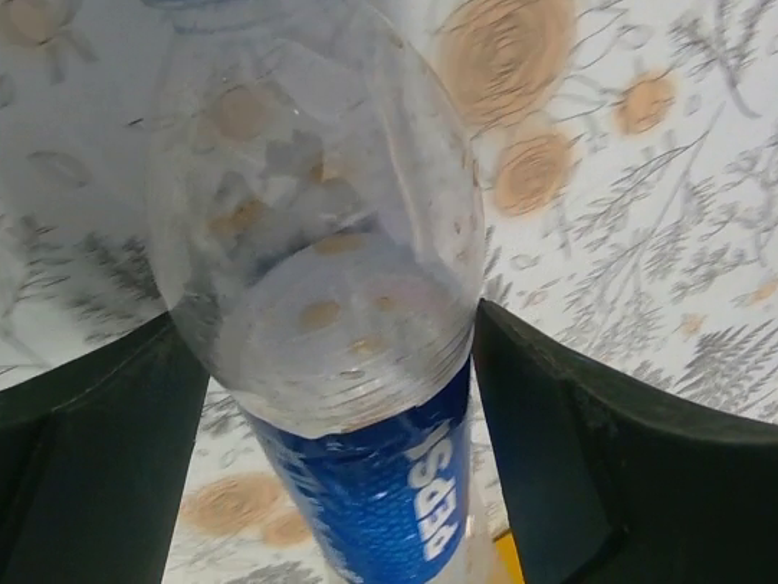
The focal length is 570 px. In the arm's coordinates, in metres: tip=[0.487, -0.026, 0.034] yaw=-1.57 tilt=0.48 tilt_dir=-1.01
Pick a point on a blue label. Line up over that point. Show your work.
Blue label: at (381, 491)
Where the gripper would land: (341, 312)
Offset right in the picture ≈ -0.010 m (as if seen from straight overhead; perspective puts the point's pixel right of the landing spot)
Offset up in the picture ≈ -0.011 m
Picture right, in the arm's axes = (cos(yaw), sin(yaw)) = (cos(-1.57), sin(-1.57)) = (0.001, -1.000)
Picture up, in the arm's axes = (-sin(yaw), cos(yaw)) = (1.000, 0.001)
Move = offset right × picture right + offset up × picture up = -0.010 × (0.001, -1.000) + (-0.011) × (1.000, 0.001) = (-0.011, 0.010) m
Goal = tip + move = (0.487, -0.026) + (-0.011, 0.010) = (0.476, -0.016) m
Distance to move = √((-0.011)² + 0.010²) = 0.015 m
Lined up to begin with (within 0.02 m)? 0.015 < 0.02, so yes
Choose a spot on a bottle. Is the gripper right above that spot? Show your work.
Bottle: at (315, 203)
Where the gripper would land: (341, 312)
Offset right in the picture ≈ -0.016 m
Offset up in the picture ≈ 0.054 m
Picture right, in the arm's axes = (cos(yaw), sin(yaw)) = (cos(-1.57), sin(-1.57)) = (0.001, -1.000)
Picture up, in the arm's axes = (-sin(yaw), cos(yaw)) = (1.000, 0.001)
Move = offset right × picture right + offset up × picture up = -0.016 × (0.001, -1.000) + 0.054 × (1.000, 0.001) = (0.054, 0.016) m
Goal = tip + move = (0.487, -0.026) + (0.054, 0.016) = (0.541, -0.010) m
Distance to move = √(0.054² + 0.016²) = 0.056 m
Lined up (within 0.02 m)? 0.056 ≥ 0.02, so no
